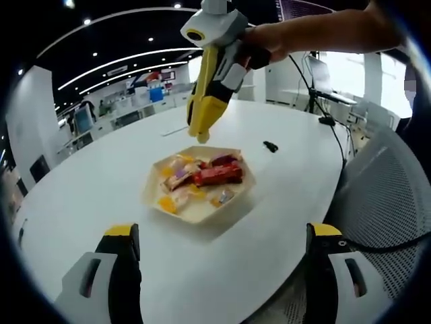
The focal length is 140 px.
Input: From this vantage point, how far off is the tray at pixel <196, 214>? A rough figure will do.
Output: About 8 inches from the camera.
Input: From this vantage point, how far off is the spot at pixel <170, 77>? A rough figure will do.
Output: About 166 inches from the camera.
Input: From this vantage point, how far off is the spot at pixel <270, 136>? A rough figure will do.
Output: About 18 inches from the camera.
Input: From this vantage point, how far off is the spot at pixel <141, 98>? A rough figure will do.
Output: About 78 inches from the camera.
